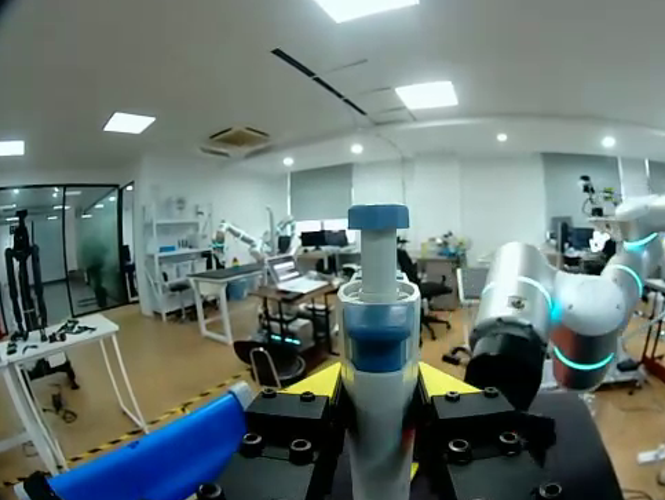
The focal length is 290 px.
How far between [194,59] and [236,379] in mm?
2685

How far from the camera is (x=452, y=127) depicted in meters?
3.47

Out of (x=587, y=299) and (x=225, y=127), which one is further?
(x=225, y=127)

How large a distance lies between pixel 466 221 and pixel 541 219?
4.672 ft

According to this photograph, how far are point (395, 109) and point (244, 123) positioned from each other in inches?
76.42

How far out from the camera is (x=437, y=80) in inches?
94.56

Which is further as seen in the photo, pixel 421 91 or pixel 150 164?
pixel 150 164

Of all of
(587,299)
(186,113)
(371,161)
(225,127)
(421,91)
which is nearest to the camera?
(587,299)

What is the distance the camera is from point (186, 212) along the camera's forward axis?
460.5 cm

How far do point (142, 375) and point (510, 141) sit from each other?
5.63m

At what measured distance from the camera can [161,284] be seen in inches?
150.33

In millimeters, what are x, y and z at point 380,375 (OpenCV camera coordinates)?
(14, 39, 85)

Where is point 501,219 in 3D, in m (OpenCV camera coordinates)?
(2.927, -0.550, 4.473)

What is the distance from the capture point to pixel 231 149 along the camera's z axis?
4.54 m

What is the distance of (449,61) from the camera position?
2.01m

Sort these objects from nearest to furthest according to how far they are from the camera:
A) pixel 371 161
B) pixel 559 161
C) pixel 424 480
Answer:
1. pixel 424 480
2. pixel 559 161
3. pixel 371 161

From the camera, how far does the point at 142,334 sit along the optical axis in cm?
326.2

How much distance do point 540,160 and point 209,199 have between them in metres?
6.01

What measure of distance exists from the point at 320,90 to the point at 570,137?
3605mm

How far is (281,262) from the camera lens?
2.38 m

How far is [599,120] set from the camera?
226.8 centimetres

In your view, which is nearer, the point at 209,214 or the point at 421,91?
the point at 421,91

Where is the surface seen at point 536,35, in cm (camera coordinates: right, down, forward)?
(141.0, -163.6, 131.7)
